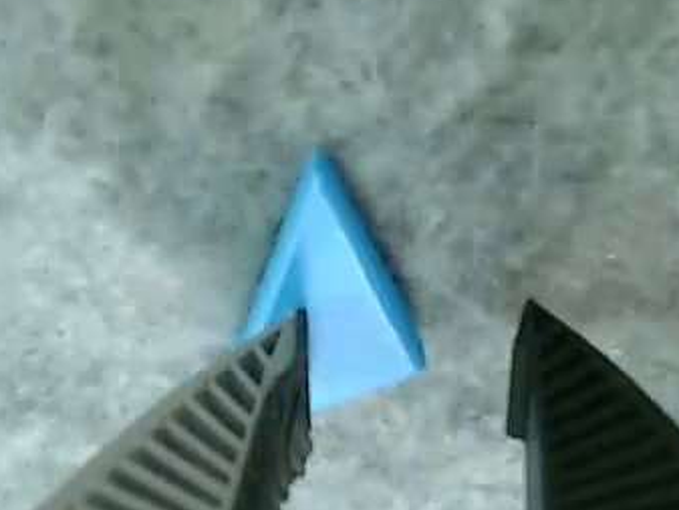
**How much distance separates the camera from the blue triangle at (333, 289) (centimetres)? Leave out the unit.**
11

**Q: distance between pixel (510, 208) and pixel (275, 89) (centimetres)? Leave out the unit.**
3

**Which sits in front relative to the camera, pixel (498, 29) or pixel (242, 327)?**
pixel (498, 29)

**Looking at this photo, what's the depth of pixel (275, 89) (centimetres)? Leave out the unit.**
11

**Give me the depth of pixel (673, 317). Report lengths in centimetres. Leave out the unit.**
13

**Does pixel (510, 208) sit beyond the 5.9 centimeters mark from the camera?**
Yes.

